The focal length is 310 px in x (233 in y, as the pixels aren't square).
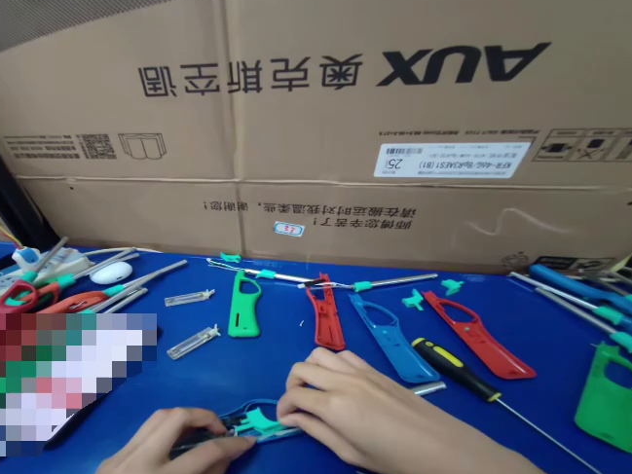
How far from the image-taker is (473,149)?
1.282ft

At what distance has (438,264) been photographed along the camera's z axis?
1.715ft

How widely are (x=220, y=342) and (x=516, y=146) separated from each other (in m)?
0.42

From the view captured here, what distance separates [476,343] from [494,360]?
1.08 inches

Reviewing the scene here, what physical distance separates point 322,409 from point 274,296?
226mm

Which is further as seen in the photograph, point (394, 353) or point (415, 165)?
point (415, 165)

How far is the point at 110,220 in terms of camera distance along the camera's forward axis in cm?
46.8

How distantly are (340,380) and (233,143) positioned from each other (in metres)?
0.35

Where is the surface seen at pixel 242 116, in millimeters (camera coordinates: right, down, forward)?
(-88, -182, 367)

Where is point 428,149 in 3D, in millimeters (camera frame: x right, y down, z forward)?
(116, -123, 388)

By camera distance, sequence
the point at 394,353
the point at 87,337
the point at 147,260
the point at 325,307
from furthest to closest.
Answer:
the point at 147,260, the point at 325,307, the point at 394,353, the point at 87,337

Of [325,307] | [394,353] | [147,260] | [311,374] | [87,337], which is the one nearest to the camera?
[311,374]

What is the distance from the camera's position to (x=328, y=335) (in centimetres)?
34.5

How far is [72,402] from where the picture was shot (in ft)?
0.79

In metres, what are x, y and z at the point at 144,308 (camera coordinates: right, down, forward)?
(-0.218, 0.122, 0.355)

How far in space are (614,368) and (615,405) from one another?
0.06 meters

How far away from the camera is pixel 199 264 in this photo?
46.4 centimetres

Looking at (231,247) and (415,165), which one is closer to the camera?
(415,165)

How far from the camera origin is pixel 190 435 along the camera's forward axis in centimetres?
21.5

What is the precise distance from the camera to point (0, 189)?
1.325 feet

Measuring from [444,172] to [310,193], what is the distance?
0.501ft

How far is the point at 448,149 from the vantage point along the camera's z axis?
0.39 meters
